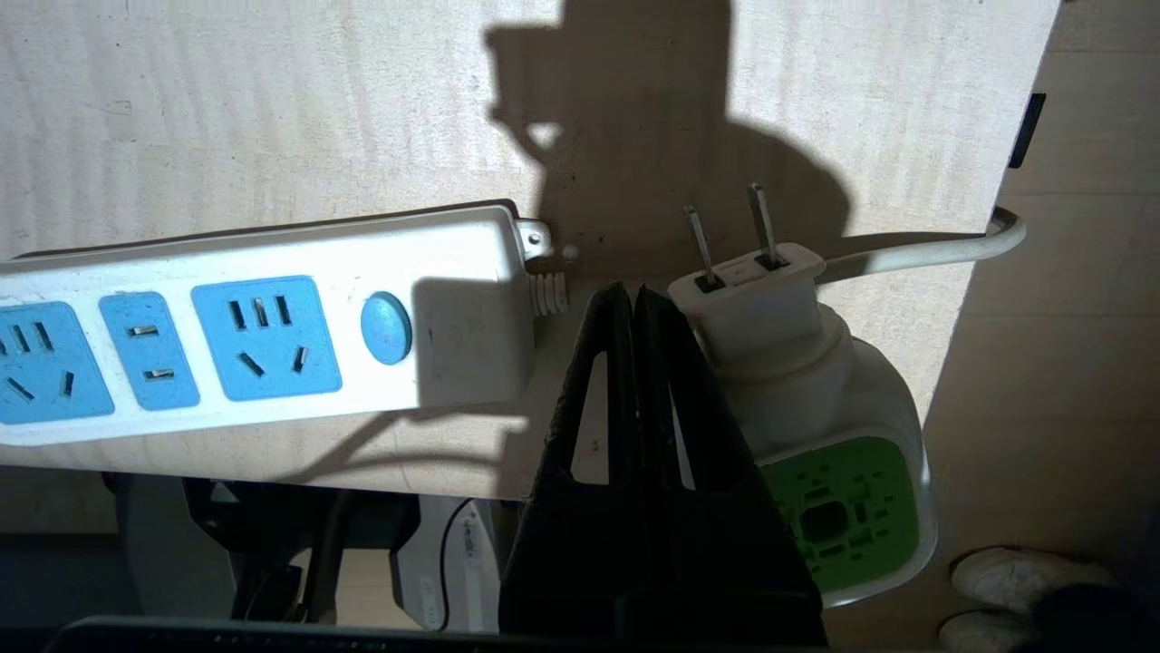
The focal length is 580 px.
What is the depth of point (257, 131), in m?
0.17
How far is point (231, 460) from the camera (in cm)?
22.1
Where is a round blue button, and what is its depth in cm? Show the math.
Location: (384, 314)
Endpoints: (377, 292), (395, 362)
Size in the image = sqrt((395 - 377)^2 + (362 - 292)^2) = 72 px
Actual size: about 2.1 cm
Depth = focal length * actual size / size in the image = 580 * 2.1 / 72 = 16.9 cm
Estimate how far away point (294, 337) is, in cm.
16.7
